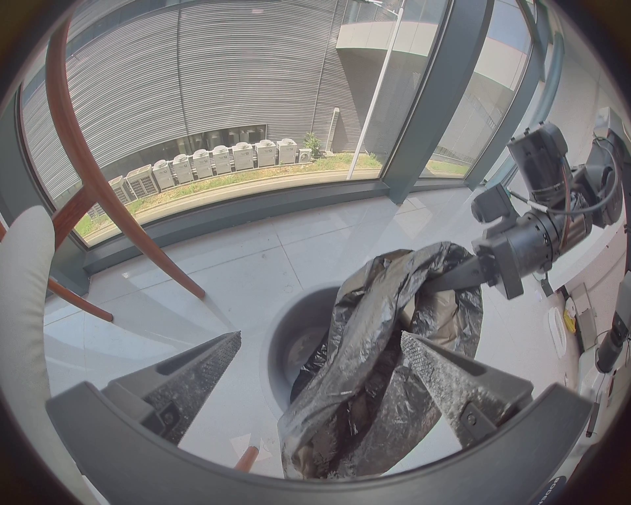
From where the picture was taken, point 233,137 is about 44 centimetres away.
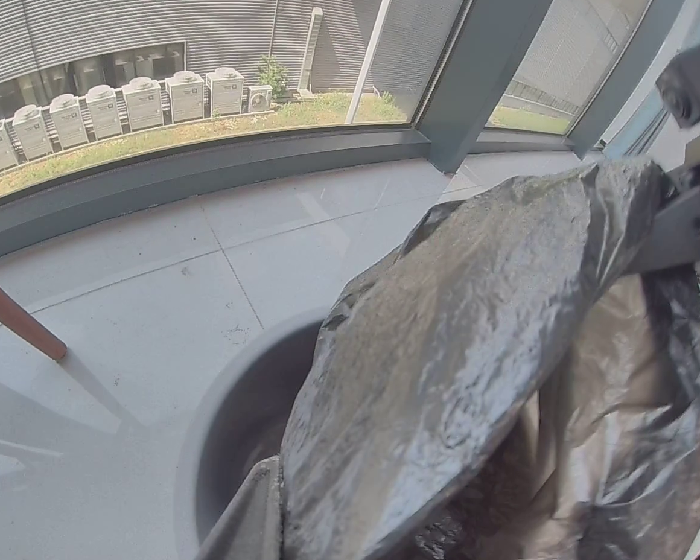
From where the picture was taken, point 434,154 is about 87 centimetres away.
